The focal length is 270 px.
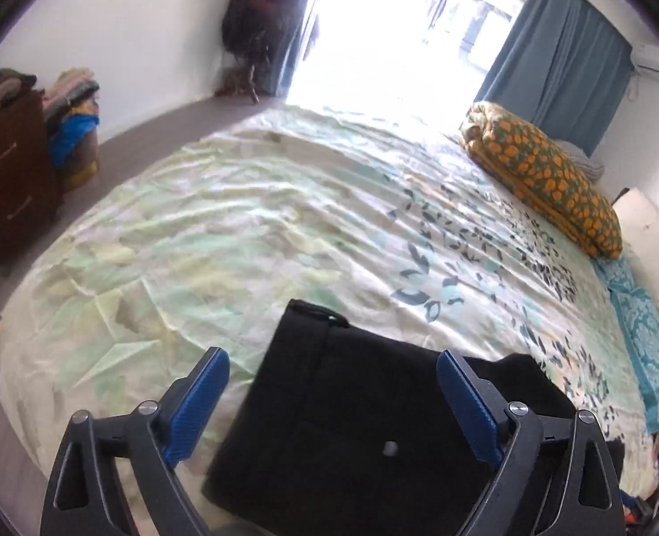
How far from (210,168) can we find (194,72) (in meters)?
1.954

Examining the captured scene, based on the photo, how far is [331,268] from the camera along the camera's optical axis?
31.3 cm

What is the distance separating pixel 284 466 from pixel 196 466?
0.217 feet

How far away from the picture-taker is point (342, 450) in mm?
153

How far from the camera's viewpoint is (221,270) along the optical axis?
26.0cm

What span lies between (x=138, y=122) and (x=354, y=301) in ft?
6.450

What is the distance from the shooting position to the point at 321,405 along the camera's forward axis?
16.7cm

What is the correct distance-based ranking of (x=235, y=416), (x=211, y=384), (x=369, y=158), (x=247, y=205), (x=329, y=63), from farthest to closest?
1. (x=329, y=63)
2. (x=369, y=158)
3. (x=247, y=205)
4. (x=235, y=416)
5. (x=211, y=384)

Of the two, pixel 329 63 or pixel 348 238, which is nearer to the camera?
pixel 348 238

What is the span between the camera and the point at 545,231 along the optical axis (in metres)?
0.794

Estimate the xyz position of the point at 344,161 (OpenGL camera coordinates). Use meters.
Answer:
(0.028, 0.202, -0.490)

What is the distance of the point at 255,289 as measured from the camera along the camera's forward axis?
0.849ft

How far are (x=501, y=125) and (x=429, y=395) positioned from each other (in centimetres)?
97.3

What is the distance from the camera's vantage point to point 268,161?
428 mm

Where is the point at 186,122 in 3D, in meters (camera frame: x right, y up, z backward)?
(-0.950, 0.966, -1.444)

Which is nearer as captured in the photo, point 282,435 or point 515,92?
point 282,435

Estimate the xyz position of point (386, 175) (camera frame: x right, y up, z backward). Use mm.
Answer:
(112, 184, -513)

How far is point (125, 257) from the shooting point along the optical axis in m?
0.227

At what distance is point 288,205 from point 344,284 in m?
0.144

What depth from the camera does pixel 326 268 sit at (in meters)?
0.311

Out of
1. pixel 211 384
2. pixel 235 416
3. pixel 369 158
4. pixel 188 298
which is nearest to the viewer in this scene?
pixel 211 384

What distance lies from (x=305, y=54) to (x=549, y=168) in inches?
109.45

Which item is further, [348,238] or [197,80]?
[197,80]
